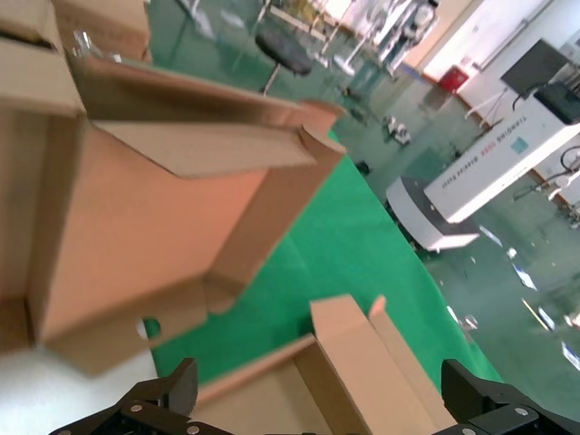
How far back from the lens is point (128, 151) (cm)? Close to 20.7 centimetres.
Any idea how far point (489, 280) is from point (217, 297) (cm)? Looks like 286.3 centimetres.
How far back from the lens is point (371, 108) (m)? Point (371, 108) sits about 3.878 metres away.
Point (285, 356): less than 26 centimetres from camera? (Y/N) N
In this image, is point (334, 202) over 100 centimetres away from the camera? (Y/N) N
